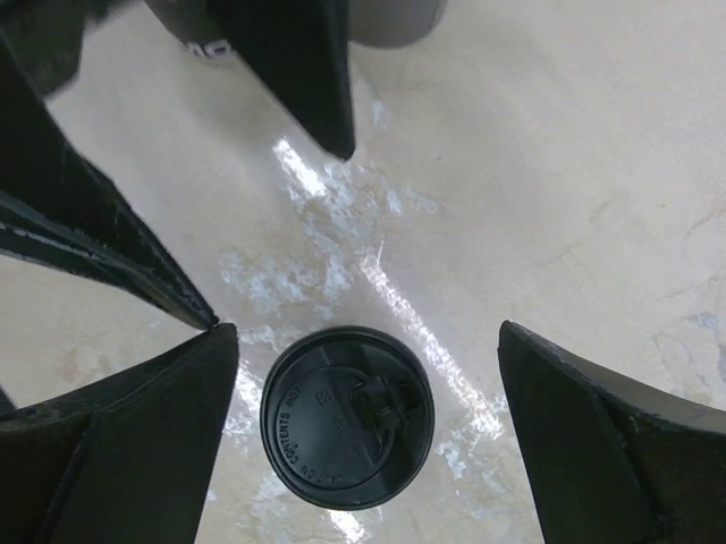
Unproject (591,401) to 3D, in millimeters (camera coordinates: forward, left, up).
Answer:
(87, -43, -24)

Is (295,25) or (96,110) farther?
(96,110)

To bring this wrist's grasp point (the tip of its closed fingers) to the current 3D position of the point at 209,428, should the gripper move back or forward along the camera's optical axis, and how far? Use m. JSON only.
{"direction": "back", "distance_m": 0.028}

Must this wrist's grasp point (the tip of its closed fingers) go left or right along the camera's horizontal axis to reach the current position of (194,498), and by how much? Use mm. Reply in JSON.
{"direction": "left", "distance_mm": 43}

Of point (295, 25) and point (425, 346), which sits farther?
point (425, 346)

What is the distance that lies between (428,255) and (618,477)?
0.27 metres

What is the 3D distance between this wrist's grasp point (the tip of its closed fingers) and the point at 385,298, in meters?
0.19

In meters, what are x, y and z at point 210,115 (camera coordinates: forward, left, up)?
(0.343, 0.125, 0.127)

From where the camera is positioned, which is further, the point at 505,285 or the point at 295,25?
the point at 505,285

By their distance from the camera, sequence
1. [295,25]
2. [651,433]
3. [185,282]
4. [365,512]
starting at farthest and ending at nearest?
[365,512], [295,25], [185,282], [651,433]

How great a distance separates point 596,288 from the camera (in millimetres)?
349

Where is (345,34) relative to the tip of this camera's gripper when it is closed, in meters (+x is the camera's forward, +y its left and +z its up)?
(0.005, 0.008, 0.103)

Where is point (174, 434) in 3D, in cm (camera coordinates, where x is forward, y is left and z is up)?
(10.0, 4.5, -3.5)

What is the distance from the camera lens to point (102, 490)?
0.244 feet

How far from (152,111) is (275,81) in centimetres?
22.0

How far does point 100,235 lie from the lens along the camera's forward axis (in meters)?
0.10

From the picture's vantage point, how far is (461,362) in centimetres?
33.9

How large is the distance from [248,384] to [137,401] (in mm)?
255

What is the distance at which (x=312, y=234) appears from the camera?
1.116 ft

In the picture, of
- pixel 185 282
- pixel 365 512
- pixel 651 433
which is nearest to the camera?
pixel 651 433

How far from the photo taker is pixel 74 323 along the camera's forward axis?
326 mm

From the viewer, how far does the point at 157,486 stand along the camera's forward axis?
0.09 m

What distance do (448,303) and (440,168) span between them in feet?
0.35

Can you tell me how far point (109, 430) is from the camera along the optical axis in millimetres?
76

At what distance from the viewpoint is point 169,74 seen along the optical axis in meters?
0.34

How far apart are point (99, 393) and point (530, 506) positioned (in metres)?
0.34

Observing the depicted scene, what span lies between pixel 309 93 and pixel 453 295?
0.21 meters
